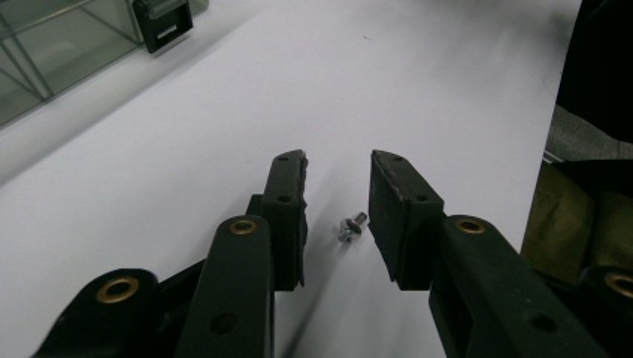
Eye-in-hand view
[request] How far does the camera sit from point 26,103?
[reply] ~124 mm
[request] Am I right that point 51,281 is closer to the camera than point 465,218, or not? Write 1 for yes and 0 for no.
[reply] 0
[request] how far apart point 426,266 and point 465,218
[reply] ~16 mm
